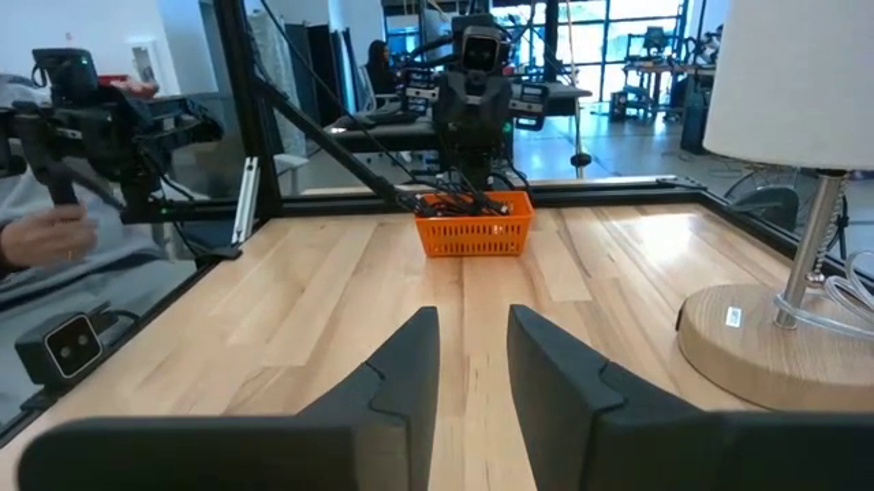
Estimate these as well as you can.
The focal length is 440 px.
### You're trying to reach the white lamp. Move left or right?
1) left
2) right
2

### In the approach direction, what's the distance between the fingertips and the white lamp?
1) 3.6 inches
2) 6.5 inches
2

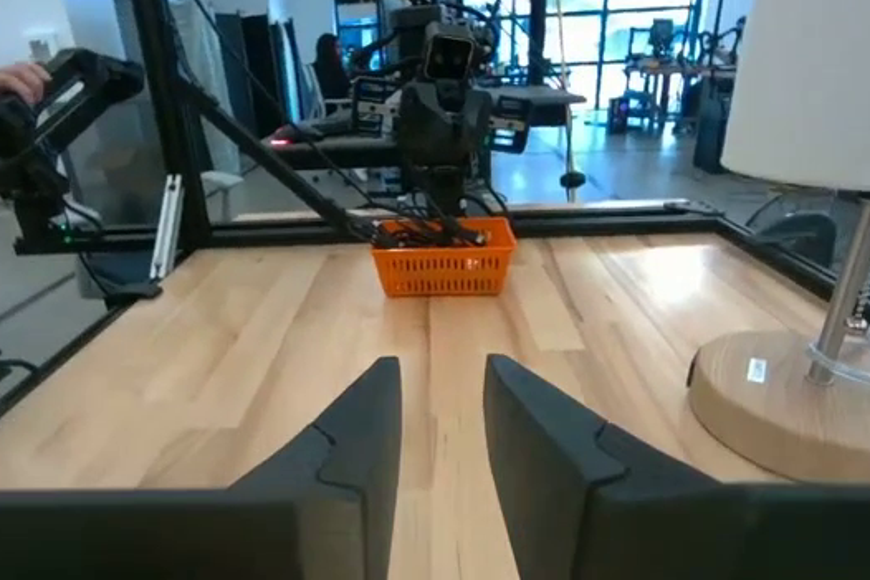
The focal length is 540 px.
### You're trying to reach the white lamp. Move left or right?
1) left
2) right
2

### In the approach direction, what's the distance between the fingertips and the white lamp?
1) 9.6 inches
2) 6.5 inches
2

